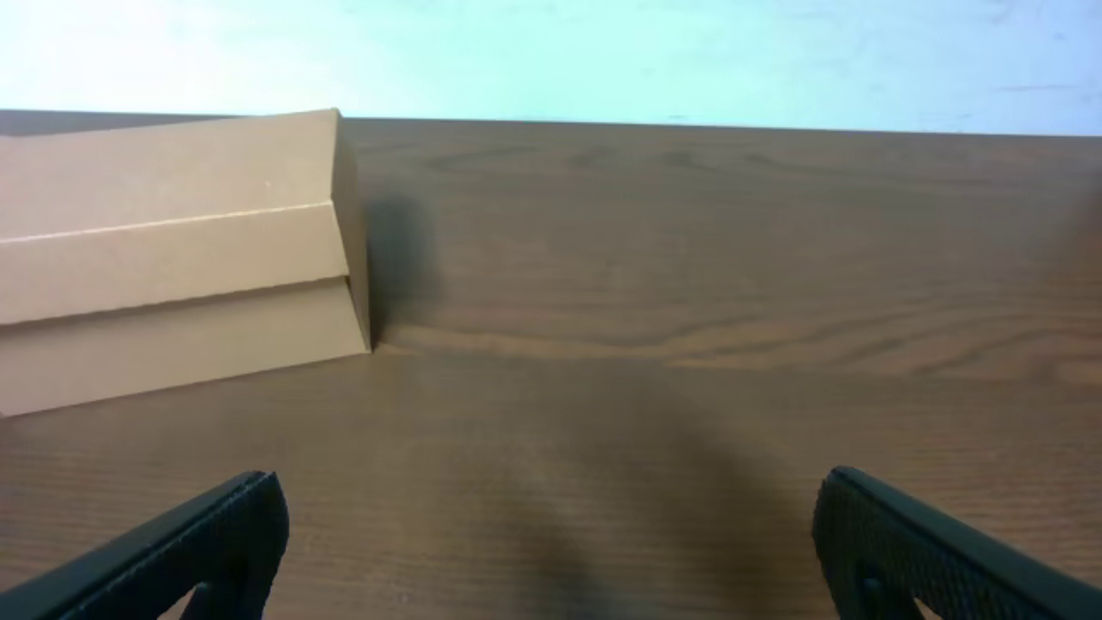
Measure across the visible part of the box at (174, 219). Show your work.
True size ≈ 15.3 cm
Opposite edges: (166, 126), (188, 383)
Apparent size = √((188 − 166)² + (383 − 126)²) = 258 px
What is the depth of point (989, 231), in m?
0.44
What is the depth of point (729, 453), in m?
0.28
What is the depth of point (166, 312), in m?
0.28
